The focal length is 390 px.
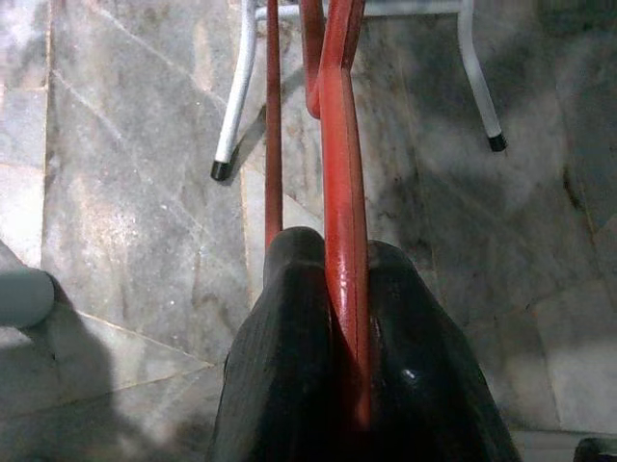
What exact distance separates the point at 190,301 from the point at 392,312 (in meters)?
0.58

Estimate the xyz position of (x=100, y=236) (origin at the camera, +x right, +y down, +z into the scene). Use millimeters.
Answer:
(-330, 7, 607)

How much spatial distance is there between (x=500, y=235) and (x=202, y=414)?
1.854 ft

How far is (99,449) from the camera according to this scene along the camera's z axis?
21.66 inches

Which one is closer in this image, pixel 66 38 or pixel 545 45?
pixel 66 38

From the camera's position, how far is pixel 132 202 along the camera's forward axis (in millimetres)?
621

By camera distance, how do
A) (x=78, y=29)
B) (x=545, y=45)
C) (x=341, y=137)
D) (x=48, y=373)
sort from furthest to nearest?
(x=545, y=45)
(x=78, y=29)
(x=48, y=373)
(x=341, y=137)

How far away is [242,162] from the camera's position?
650 millimetres

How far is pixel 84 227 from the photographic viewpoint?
60.7 cm

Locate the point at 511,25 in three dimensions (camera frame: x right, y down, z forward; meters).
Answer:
(0.401, -0.416, 0.783)

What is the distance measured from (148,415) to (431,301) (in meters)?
0.62

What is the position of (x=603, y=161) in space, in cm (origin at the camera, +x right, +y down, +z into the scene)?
(55.5, -13.5, 74.3)

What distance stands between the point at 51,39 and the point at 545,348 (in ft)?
3.22

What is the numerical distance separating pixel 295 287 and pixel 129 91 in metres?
0.70

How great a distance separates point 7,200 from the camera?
0.60 meters

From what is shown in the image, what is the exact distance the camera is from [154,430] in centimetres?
56.1

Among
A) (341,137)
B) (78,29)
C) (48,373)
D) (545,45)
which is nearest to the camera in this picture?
(341,137)

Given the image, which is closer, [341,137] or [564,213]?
[341,137]

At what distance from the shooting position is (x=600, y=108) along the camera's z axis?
2.538ft

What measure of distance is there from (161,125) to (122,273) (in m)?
0.25

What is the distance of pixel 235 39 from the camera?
0.69 meters

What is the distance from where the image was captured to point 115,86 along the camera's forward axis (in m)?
0.65

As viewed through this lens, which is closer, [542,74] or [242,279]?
[242,279]
